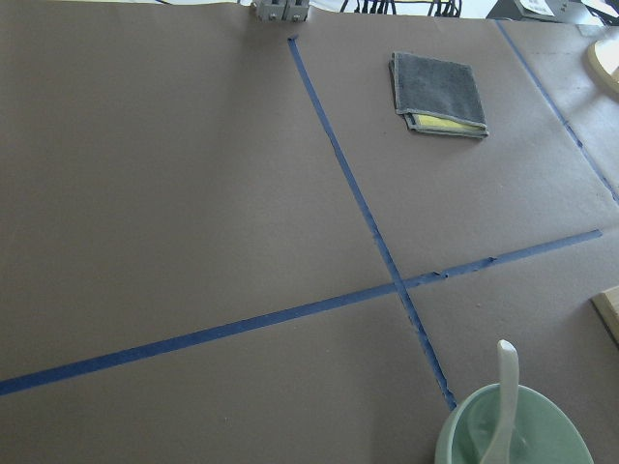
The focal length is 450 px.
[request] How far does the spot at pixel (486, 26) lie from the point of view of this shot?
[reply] Somewhere near 74.1cm.
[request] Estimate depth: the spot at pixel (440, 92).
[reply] It's roughly 60.1cm from the lens.
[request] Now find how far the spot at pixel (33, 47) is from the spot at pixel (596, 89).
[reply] My estimate is 81.9cm.
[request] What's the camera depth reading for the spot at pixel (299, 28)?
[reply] Somewhere near 59.0cm.
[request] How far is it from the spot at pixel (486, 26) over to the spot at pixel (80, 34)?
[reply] Roughly 61.2cm.
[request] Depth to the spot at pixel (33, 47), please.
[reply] Roughly 44.8cm from the viewpoint.
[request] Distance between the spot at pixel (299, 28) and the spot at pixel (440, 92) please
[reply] My estimate is 20.5cm.
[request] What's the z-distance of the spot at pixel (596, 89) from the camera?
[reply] I'd say 75.3cm.
